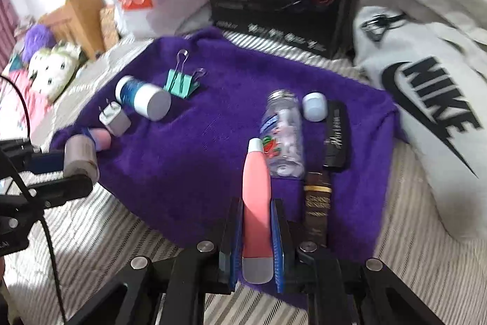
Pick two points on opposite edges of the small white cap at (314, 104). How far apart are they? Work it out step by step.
Actual span ≈ 3.1 cm
Edges: (313, 92), (316, 122)
Apparent span = √((316 − 313)² + (122 − 92)²) = 30 px
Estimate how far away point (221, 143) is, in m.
0.21
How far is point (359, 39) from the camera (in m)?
0.23
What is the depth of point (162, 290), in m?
0.06
